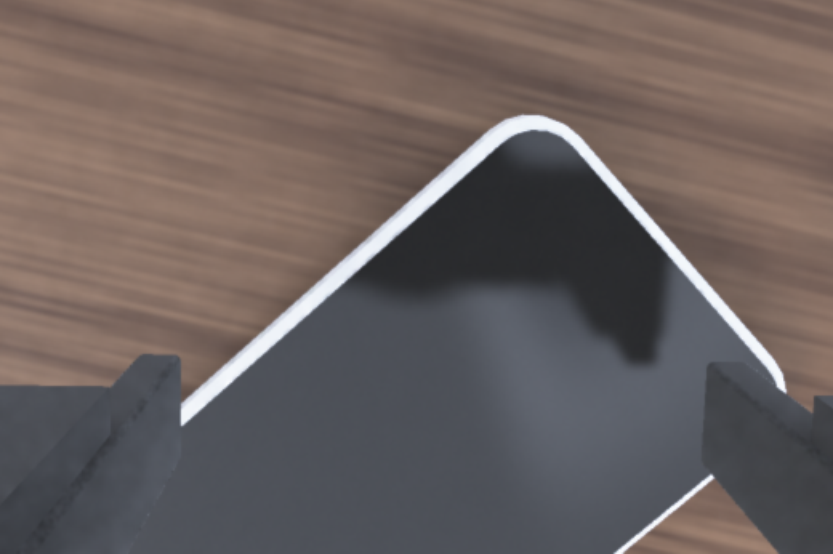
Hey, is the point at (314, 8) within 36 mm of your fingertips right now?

No

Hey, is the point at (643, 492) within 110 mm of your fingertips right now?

Yes

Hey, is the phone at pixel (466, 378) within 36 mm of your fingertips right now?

Yes

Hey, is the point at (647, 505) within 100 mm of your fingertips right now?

Yes

